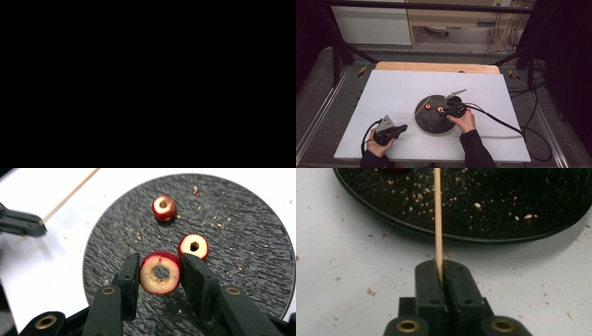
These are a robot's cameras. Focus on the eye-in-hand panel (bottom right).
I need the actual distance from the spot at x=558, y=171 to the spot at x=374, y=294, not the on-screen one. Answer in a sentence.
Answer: In the real scene, the spot at x=558, y=171 and the spot at x=374, y=294 are separated by 18.4 cm, point to point.
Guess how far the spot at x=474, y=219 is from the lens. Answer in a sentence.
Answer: The spot at x=474, y=219 lies at roughly 18.6 cm from the camera.
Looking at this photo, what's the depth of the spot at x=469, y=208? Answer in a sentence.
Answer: The spot at x=469, y=208 appears at a camera distance of 19.8 cm.
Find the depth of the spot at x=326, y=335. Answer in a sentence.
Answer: The distance between the lens and the spot at x=326, y=335 is 13.1 cm.
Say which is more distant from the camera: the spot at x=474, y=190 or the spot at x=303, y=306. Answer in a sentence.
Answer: Between the spot at x=474, y=190 and the spot at x=303, y=306, the one lying at greater depth is the spot at x=474, y=190.
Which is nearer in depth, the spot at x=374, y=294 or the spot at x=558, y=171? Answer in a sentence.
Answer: When the spot at x=374, y=294 and the spot at x=558, y=171 are compared by distance to the camera, the closer is the spot at x=374, y=294.
